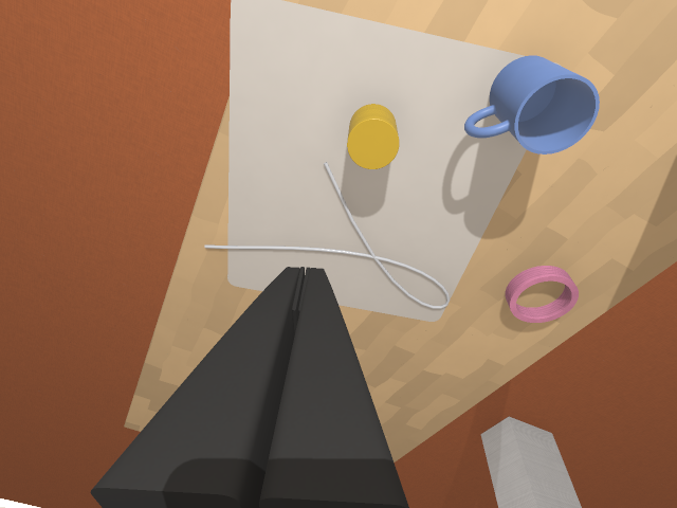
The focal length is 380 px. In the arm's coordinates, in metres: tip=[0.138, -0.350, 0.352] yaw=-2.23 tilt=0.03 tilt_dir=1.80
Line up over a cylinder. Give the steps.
Cylinder: pixel (372, 137)
Going straight down, the gripper lands at: (349, 70)
Gap right in the image ≈ 0.028 m
Gap up in the image ≈ -0.051 m
Image right, in the arm's axes = (cos(yaw), sin(yaw)) = (cos(-2.23), sin(-2.23)) = (-0.612, -0.790)
Image up, in the arm's axes = (-sin(yaw), cos(yaw)) = (0.790, -0.612)
Move = gap right × image right + gap up × image up = 0.028 × (-0.612, -0.790) + (-0.051) × (0.790, -0.612) = (-0.057, 0.009) m
New position = tip + move = (0.138, -0.350) + (-0.057, 0.009) = (0.081, -0.341) m
Length of the move = √((-0.057)² + 0.009²) = 0.058 m
Already lined up (within 0.02 m)? 0.058 ≥ 0.02, so no
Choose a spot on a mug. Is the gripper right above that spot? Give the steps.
Mug: pixel (544, 111)
Going straight down, the gripper lands at: (349, 70)
Gap right in the image ≈ 0.213 m
Gap up in the image ≈ -0.033 m
Image right, in the arm's axes = (cos(yaw), sin(yaw)) = (cos(-2.23), sin(-2.23)) = (-0.612, -0.790)
Image up, in the arm's axes = (-sin(yaw), cos(yaw)) = (0.790, -0.612)
Move = gap right × image right + gap up × image up = 0.213 × (-0.612, -0.790) + (-0.033) × (0.790, -0.612) = (-0.156, -0.148) m
New position = tip + move = (0.138, -0.350) + (-0.156, -0.148) = (-0.018, -0.498) m
Length of the move = √((-0.156)² + (-0.148)²) = 0.215 m
Lined up (within 0.02 m)? 0.215 ≥ 0.02, so no
